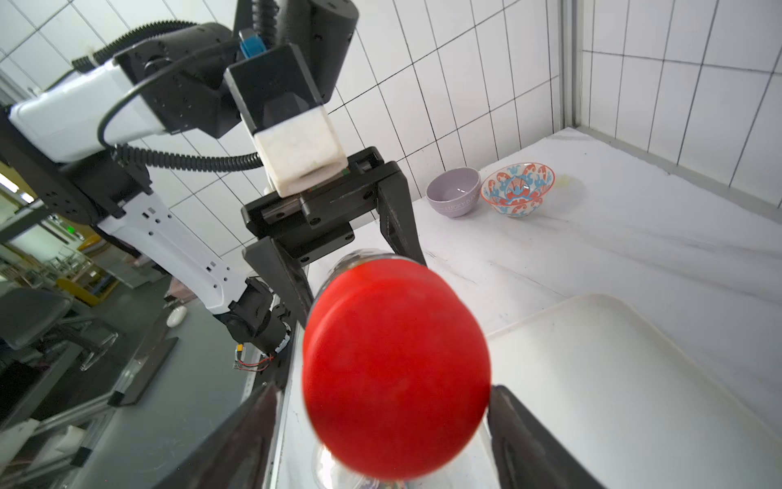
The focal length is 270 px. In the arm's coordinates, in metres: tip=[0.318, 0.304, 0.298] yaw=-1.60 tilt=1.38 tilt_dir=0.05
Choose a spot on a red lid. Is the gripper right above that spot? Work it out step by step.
Red lid: at (396, 364)
Going straight down, the gripper lands at: (381, 400)
Gap right in the picture ≈ 0.012 m
Gap up in the picture ≈ 0.000 m
Picture right, in the arm's axes = (cos(yaw), sin(yaw)) = (cos(-1.60), sin(-1.60)) = (-0.029, -1.000)
Picture up, in the arm's axes = (-sin(yaw), cos(yaw)) = (1.000, -0.029)
Move = gap right · picture right + gap up · picture up = 0.012 · (-0.029, -1.000) + 0.000 · (1.000, -0.029) = (0.000, -0.012) m
Goal = tip + move = (0.318, 0.304) + (0.000, -0.012) = (0.318, 0.292) m
Length of the move = √(0.000² + (-0.012)²) = 0.012 m
Lined up (within 0.02 m)? 0.012 < 0.02, so yes
